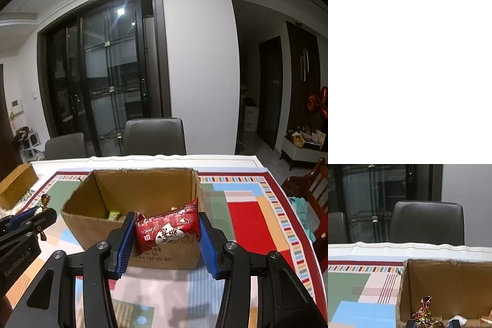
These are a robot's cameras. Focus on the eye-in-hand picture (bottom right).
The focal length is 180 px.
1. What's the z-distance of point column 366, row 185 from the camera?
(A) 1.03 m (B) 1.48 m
B
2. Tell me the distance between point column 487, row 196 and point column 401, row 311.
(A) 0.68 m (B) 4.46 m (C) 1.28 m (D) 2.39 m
C
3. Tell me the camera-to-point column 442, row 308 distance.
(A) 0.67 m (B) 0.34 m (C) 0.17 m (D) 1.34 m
B
